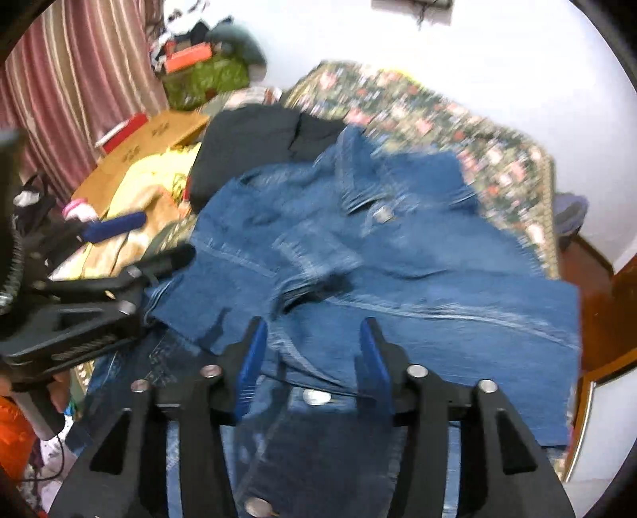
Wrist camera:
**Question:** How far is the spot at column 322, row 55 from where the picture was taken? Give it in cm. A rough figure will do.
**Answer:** Roughly 106 centimetres.

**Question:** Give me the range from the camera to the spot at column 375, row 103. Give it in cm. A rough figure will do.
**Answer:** That's 48 centimetres.

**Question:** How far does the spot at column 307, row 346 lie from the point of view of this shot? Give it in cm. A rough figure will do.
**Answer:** Around 20 centimetres.

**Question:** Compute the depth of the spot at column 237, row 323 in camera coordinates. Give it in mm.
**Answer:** Somewhere near 215 millimetres.

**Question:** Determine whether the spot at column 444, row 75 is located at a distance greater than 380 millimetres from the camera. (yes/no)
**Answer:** Yes.

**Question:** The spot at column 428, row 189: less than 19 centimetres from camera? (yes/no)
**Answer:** No.

